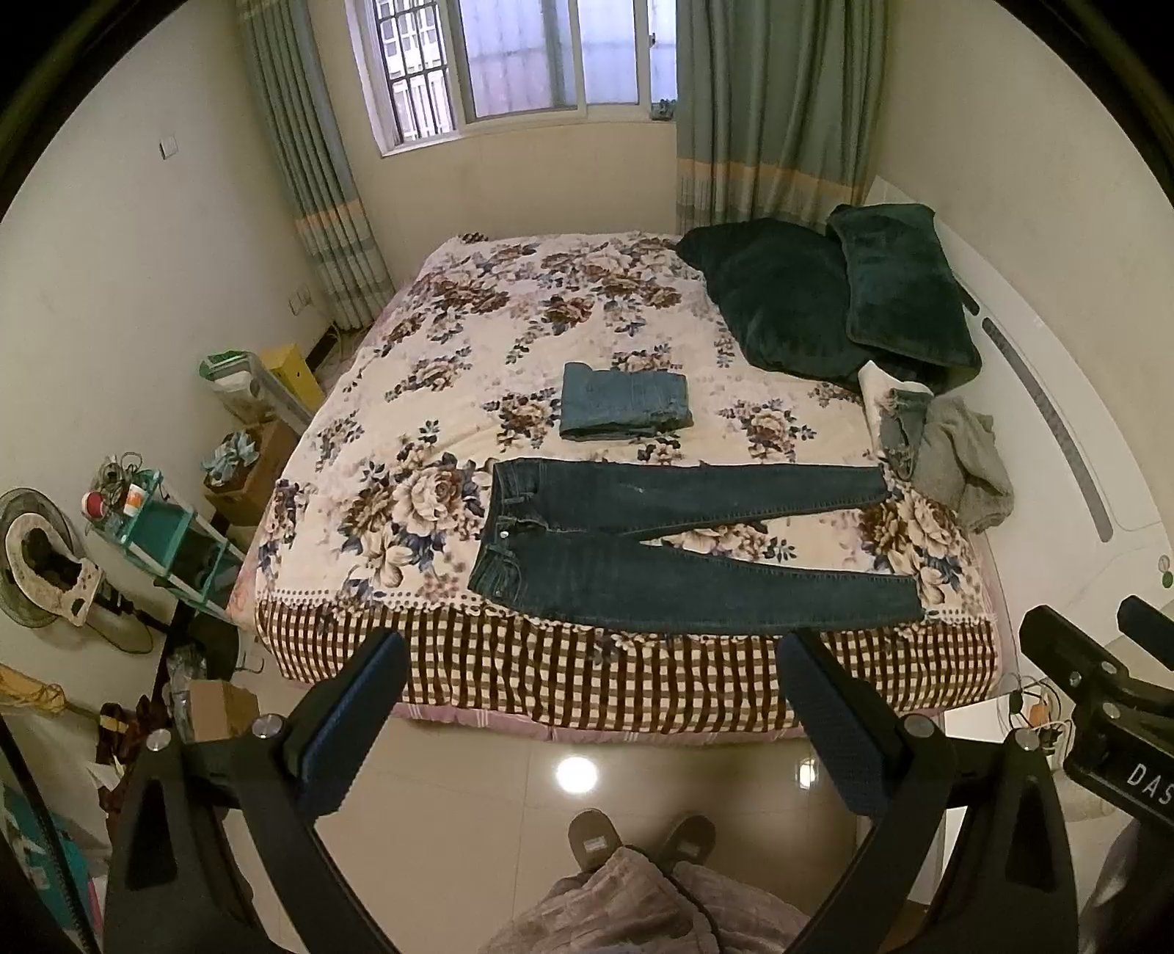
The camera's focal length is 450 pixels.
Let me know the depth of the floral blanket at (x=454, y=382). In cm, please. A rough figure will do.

I'd say 113 cm.

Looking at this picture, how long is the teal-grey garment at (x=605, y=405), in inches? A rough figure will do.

Somewhere around 11 in.

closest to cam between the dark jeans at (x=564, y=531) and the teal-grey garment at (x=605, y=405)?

That's the dark jeans.

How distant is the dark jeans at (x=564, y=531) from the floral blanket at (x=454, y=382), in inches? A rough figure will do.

Straight line: 22 in.

